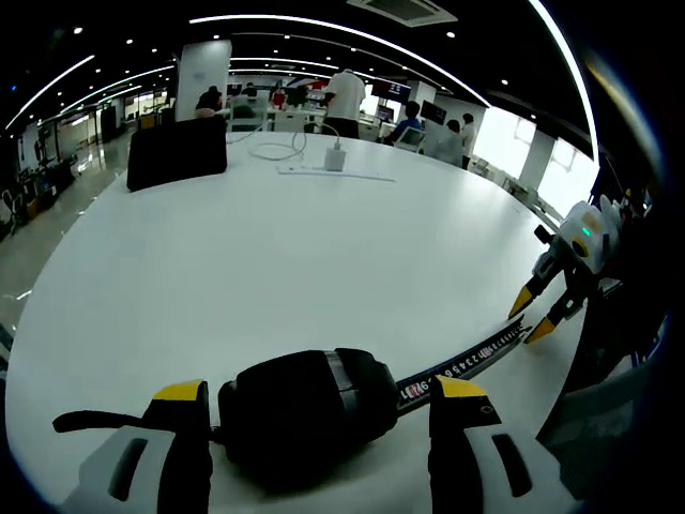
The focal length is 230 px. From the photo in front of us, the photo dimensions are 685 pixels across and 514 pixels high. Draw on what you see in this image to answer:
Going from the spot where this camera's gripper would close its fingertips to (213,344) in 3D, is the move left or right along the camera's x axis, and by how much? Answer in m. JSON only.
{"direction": "left", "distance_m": 0.094}

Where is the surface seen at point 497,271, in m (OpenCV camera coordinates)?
(0.290, 0.002, 0.319)

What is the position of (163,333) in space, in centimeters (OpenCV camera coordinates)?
(-13.9, 5.3, 14.8)

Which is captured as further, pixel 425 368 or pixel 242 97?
pixel 242 97

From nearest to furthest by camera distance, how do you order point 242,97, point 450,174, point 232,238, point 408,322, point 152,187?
1. point 408,322
2. point 232,238
3. point 152,187
4. point 450,174
5. point 242,97

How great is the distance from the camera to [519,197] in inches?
136.61

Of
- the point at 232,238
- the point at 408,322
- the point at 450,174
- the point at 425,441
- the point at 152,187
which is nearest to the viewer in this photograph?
the point at 425,441

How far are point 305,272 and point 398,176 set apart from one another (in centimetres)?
50.8

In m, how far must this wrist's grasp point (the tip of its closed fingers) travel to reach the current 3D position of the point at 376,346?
0.076

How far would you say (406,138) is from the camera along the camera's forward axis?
7.945 feet

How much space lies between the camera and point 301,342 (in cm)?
17.4

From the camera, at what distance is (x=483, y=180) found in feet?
3.854

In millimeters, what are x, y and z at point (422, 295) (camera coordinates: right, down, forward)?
(103, 28, 240)

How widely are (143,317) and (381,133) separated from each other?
11.648 ft

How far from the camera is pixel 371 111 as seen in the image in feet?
12.894

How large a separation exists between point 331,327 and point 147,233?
0.879 feet

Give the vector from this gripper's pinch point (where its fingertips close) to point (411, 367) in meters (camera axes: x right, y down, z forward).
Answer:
(0.065, 0.023, 0.055)

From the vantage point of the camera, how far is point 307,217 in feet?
1.040

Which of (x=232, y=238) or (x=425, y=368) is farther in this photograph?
(x=232, y=238)

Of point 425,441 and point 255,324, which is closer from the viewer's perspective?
point 425,441

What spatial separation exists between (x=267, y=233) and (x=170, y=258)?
4.80 inches

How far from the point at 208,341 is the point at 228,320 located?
0.084 feet

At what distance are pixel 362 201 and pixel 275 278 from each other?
0.246 m

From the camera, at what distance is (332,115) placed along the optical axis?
2.178 m

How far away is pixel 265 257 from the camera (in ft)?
0.789

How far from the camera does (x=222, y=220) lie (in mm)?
279

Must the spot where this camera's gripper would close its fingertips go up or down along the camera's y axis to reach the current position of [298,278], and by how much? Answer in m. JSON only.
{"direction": "up", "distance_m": 0.050}
